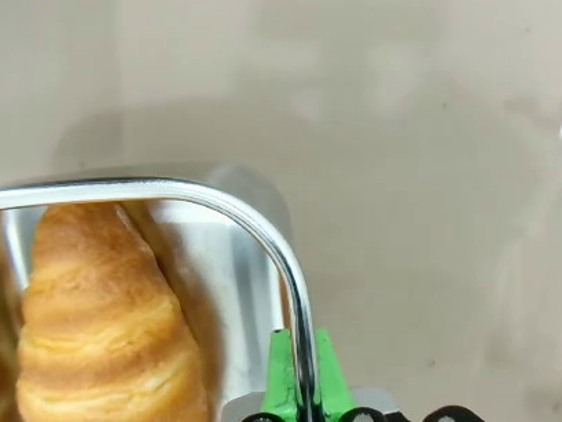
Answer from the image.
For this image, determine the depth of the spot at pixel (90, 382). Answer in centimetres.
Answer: 16.2
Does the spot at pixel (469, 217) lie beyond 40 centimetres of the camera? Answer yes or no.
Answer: no
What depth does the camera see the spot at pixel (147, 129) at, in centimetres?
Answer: 22.3
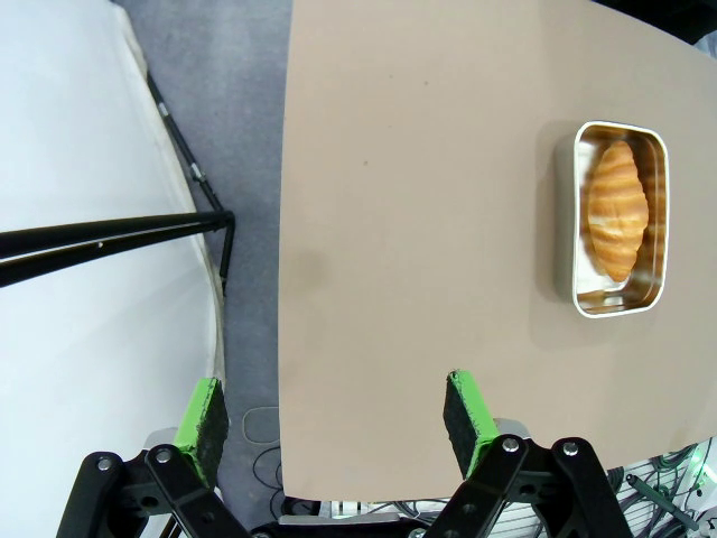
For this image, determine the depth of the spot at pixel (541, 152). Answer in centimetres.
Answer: 36.5
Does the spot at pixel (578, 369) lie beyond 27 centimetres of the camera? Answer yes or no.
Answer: yes
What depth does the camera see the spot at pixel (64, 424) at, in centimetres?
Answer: 51.9
